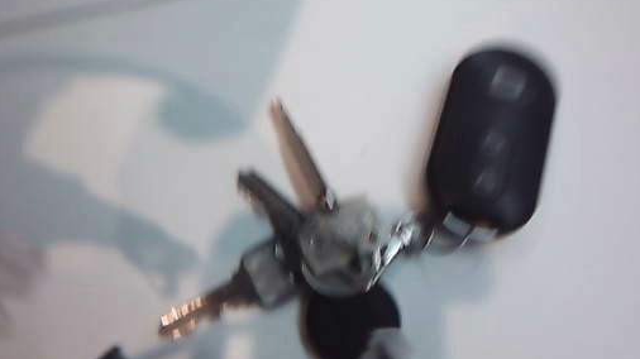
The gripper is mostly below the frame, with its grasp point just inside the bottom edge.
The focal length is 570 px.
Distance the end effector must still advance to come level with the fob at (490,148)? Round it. Approx. 3 inches.
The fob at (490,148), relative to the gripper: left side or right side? Confirmed: right.
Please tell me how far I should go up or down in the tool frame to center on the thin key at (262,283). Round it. It's 2 inches down.
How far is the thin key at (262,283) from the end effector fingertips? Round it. About 3 inches.
